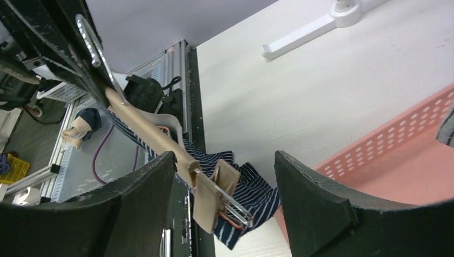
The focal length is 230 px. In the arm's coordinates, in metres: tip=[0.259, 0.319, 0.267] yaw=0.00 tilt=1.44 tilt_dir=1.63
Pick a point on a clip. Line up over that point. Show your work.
Clip: at (217, 194)
Spot straight below the gripper: (232, 162)
Error right in the image: about -0.009 m
Error up in the image: about -0.022 m
Image right, in the arm's axes = (cos(yaw), sin(yaw)) = (cos(0.00), sin(0.00)) = (1.000, 0.000)
Image up, in the arm's axes = (-sin(yaw), cos(yaw)) = (0.000, 1.000)
Move = error right * image right + error up * image up = -0.009 * (1.000, 0.000) + (-0.022) * (0.000, 1.000) = (-0.009, -0.022) m
Goal = tip + move = (0.259, 0.319) + (-0.009, -0.022) = (0.250, 0.297) m
Length of the move = sqrt((-0.009)^2 + (-0.022)^2) = 0.024 m
Lined up before moving (within 0.02 m)? 0.024 >= 0.02, so no
